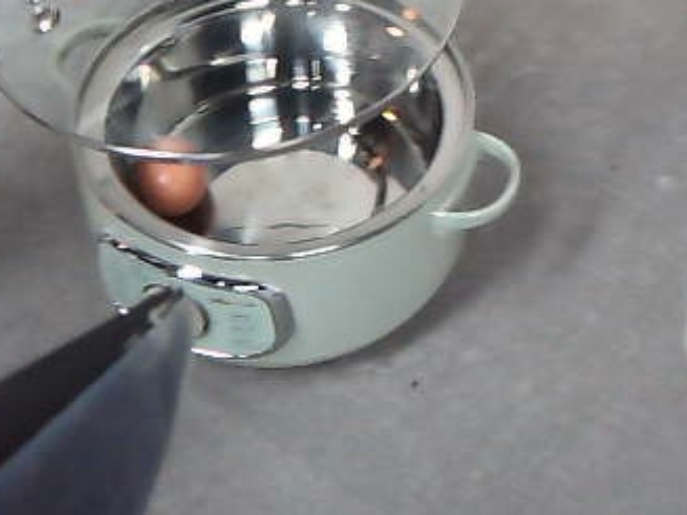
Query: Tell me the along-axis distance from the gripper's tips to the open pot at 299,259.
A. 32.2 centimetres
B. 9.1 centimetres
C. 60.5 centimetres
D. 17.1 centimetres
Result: A. 32.2 centimetres
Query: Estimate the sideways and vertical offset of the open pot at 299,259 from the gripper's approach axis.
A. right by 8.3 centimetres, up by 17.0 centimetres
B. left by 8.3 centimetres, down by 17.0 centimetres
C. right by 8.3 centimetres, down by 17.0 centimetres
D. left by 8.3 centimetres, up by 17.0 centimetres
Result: B. left by 8.3 centimetres, down by 17.0 centimetres
